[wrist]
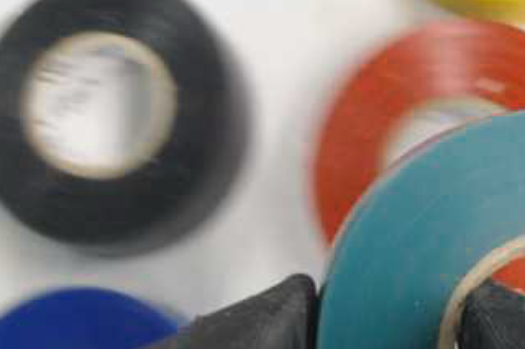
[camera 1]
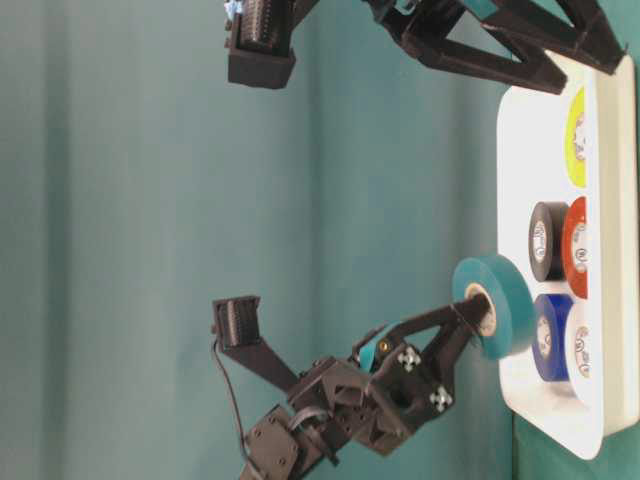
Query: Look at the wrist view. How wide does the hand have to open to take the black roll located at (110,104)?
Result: 67 mm
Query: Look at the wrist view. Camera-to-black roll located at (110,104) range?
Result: 267 mm
